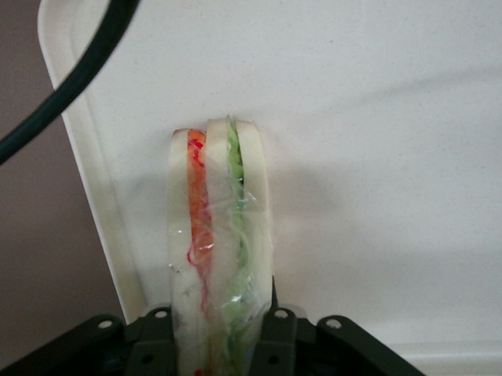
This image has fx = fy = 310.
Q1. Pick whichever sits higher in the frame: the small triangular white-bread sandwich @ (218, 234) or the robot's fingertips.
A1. the small triangular white-bread sandwich @ (218, 234)

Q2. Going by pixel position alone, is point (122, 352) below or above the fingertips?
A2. below

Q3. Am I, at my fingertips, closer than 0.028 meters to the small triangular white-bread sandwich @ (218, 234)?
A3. no

